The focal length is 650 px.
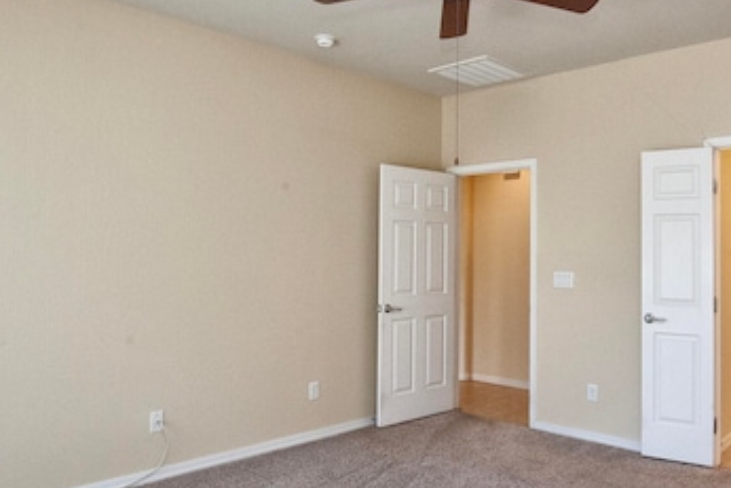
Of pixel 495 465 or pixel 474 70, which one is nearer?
pixel 495 465

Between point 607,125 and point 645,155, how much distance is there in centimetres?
47

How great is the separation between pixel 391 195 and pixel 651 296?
82.3 inches

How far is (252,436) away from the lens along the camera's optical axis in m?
4.47

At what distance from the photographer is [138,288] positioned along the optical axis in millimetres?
4000

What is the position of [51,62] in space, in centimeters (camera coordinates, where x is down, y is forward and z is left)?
(-98, 368, 165)

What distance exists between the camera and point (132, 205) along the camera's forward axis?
397 centimetres

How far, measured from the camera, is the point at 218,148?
170 inches

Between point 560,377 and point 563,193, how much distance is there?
1409 millimetres

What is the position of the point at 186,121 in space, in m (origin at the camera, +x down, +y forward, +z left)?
(-0.77, 4.18, 1.09)

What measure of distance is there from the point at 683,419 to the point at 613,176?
5.71ft

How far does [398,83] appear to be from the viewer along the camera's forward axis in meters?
5.33

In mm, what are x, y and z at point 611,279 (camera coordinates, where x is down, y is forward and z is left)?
(262, 4526, -1802)

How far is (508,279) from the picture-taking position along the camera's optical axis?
6.69 m

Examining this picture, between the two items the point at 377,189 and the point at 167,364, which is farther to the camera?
the point at 377,189

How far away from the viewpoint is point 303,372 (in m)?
4.74

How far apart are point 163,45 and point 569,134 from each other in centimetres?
290

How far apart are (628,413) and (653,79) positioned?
238cm

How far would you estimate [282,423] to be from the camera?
4.62 meters

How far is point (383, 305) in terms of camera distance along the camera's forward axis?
5.05m
